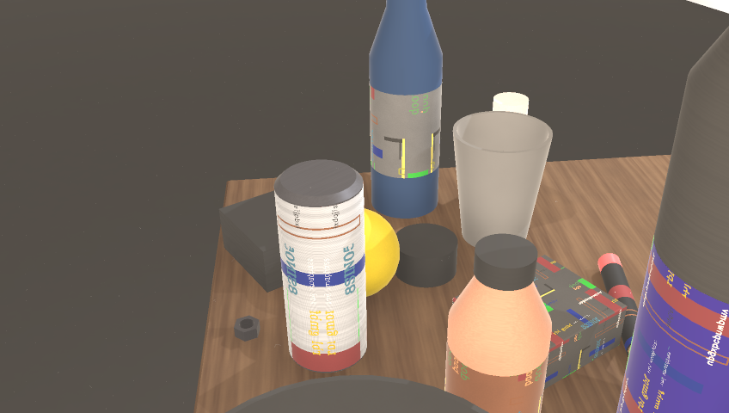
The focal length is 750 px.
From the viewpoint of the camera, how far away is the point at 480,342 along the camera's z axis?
36.7 cm

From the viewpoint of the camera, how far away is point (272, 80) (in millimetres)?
3210

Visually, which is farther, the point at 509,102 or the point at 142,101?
the point at 142,101

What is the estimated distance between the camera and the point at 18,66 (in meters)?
3.417

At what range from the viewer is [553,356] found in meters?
0.467

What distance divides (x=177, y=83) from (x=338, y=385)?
3.017 metres

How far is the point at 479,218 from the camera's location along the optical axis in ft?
1.959

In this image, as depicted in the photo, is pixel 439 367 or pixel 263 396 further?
pixel 439 367

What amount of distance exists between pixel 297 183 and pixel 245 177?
206.3 centimetres

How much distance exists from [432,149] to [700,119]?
352 mm

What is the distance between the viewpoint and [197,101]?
9.923ft

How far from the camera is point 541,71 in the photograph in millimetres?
3236

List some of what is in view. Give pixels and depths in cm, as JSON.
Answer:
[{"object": "nut", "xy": [247, 328], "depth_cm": 53.5}, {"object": "cup", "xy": [497, 175], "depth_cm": 56.6}]

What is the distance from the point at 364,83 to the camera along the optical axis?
3.156 metres

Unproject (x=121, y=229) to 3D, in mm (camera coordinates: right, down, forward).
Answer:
(-712, 67, 2212)

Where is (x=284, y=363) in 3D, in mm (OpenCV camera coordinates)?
(-53, 105, 504)

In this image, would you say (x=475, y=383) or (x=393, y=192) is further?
(x=393, y=192)

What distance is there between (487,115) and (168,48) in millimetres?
3222
